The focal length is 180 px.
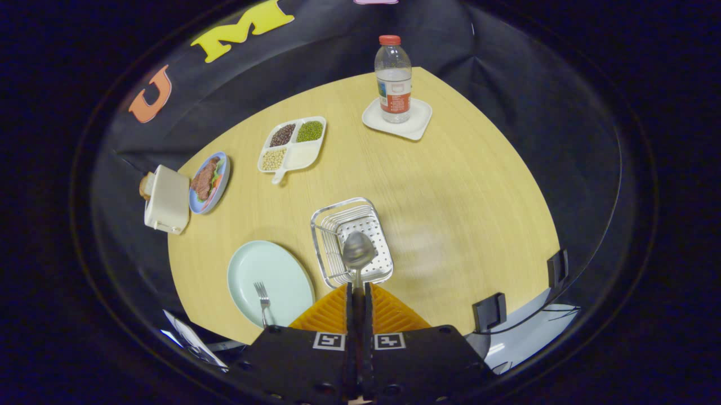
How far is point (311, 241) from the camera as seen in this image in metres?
0.285

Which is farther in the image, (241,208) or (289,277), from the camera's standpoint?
(241,208)

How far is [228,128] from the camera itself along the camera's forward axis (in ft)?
1.764

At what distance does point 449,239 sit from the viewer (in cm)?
24.8

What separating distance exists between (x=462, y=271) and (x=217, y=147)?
0.803m

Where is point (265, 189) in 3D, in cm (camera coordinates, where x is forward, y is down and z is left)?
(33.9, -4.1, 21.1)

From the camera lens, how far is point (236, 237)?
0.313 meters

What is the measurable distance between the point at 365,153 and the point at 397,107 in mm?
120

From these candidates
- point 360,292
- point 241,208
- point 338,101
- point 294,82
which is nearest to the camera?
point 360,292

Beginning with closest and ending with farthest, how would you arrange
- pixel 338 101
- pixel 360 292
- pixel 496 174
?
pixel 360 292 → pixel 496 174 → pixel 338 101

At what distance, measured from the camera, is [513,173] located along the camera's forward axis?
0.256 m

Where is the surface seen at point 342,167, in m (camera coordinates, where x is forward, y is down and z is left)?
(0.323, -0.080, 0.043)

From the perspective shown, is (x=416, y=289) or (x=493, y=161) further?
(x=493, y=161)

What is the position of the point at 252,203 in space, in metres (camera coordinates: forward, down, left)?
(0.333, -0.007, 0.240)

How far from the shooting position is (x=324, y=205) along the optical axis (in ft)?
0.994

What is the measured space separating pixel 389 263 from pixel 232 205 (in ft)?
1.227

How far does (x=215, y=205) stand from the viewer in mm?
357

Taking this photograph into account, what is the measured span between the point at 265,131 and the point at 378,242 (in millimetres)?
453

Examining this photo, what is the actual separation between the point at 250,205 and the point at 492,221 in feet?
1.508

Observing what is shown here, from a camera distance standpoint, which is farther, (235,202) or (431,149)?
(235,202)

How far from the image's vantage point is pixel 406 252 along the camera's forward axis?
255mm

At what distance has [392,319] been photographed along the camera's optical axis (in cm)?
8.3

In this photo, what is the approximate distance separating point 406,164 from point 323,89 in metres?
0.422
